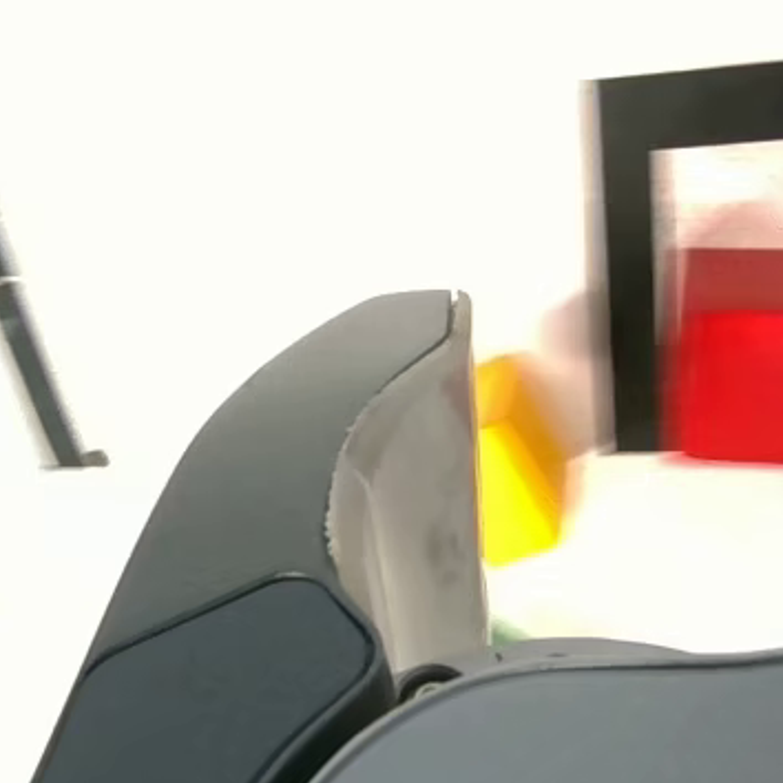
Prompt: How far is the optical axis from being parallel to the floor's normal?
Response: About 32 degrees.

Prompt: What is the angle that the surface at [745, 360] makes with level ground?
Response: About 4 degrees.

